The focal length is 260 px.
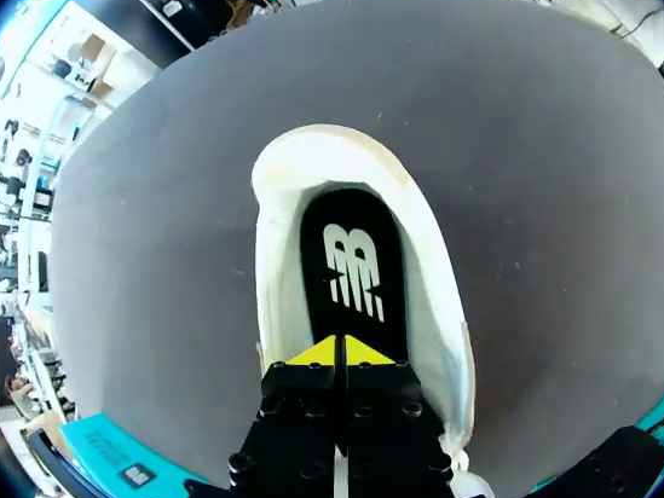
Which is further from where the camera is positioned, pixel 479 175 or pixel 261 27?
pixel 261 27

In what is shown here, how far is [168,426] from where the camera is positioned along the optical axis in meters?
0.230

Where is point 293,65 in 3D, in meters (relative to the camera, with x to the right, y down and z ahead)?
(-0.043, -0.191, 0.216)

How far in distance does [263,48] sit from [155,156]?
0.190 m

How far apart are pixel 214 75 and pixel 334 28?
15.9cm

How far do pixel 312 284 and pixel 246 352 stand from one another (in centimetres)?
12.4

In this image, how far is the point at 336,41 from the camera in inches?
8.18

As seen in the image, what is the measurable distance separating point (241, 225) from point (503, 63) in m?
0.307

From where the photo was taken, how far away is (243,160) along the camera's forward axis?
0.217 metres

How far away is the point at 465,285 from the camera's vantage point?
16.6 cm

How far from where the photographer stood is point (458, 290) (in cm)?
16.6

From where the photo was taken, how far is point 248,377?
20.2 centimetres

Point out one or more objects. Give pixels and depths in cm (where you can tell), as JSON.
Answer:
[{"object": "black insole", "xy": [350, 235], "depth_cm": 13.2}, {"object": "white shoe", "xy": [277, 247]}]

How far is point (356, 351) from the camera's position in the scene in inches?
3.80

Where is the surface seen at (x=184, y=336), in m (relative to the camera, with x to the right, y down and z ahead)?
(-0.153, 0.092, 0.222)

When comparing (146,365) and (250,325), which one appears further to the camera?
(146,365)

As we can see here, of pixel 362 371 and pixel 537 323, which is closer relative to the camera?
pixel 362 371

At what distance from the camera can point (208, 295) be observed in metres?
0.216
